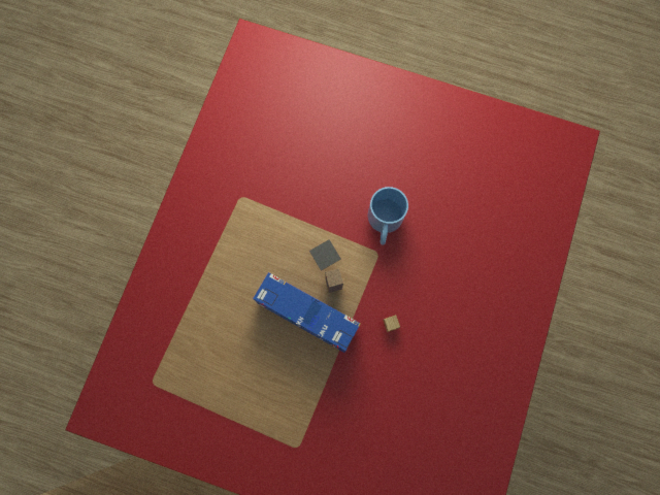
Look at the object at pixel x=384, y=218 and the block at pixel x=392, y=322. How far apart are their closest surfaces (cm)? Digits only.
15
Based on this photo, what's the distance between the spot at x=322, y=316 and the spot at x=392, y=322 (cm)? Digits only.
15
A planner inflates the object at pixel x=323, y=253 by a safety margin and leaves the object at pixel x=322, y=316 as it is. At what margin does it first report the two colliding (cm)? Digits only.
7
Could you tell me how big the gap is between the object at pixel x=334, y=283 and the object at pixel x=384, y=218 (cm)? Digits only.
10
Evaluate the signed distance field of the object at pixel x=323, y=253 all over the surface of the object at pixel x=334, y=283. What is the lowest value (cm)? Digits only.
2
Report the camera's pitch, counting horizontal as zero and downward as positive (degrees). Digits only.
77
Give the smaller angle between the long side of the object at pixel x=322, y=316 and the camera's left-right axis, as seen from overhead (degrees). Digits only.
29
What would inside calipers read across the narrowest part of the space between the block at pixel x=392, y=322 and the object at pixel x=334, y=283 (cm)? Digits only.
11
